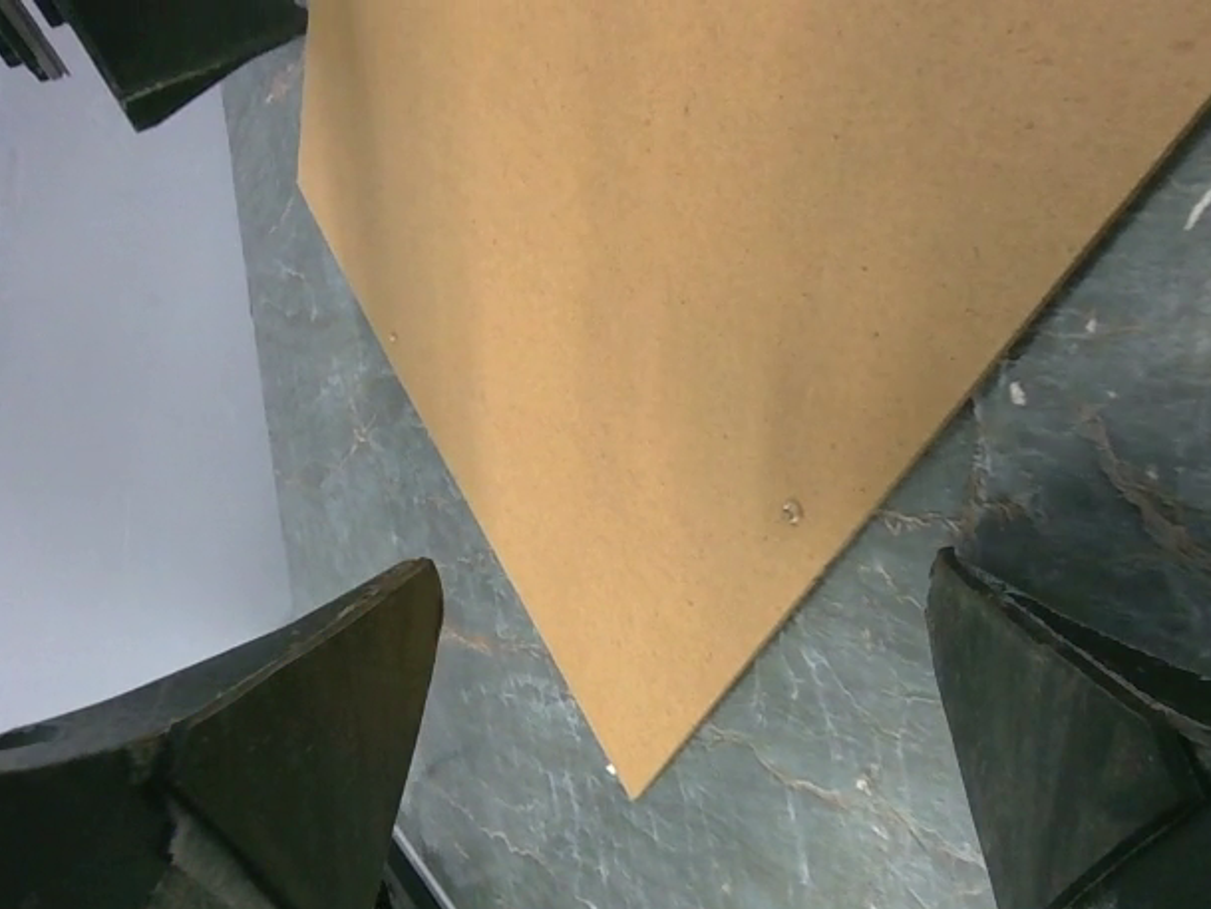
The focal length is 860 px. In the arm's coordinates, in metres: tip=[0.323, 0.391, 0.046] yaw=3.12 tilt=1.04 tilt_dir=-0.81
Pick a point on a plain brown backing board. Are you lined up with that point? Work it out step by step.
Plain brown backing board: at (710, 219)
Where the gripper would land, going straight down: (819, 538)
Offset right in the picture: about -0.032 m
Offset up in the picture: about 0.062 m
Picture right, in the arm's axes = (cos(yaw), sin(yaw)) = (cos(3.12), sin(3.12)) = (-1.000, 0.022)
Picture up, in the arm's axes = (-sin(yaw), cos(yaw)) = (-0.022, -1.000)
Move = offset right * picture right + offset up * picture up = -0.032 * (-1.000, 0.022) + 0.062 * (-0.022, -1.000) = (0.031, -0.063) m
Target = tip + move = (0.323, 0.391) + (0.031, -0.063) = (0.354, 0.328) m
Length of the move = sqrt(0.031^2 + (-0.063)^2) = 0.070 m
Lined up (within 0.02 m)? 0.070 >= 0.02, so no
